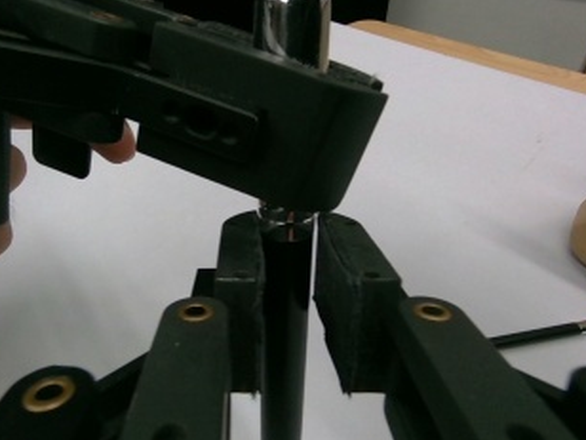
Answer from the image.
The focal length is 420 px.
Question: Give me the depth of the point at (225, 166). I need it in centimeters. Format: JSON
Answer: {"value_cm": 6.5}

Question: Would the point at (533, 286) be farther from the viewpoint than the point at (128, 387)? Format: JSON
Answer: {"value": true}

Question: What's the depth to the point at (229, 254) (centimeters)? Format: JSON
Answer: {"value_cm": 8.2}

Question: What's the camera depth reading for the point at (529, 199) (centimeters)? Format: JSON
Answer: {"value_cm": 28.8}

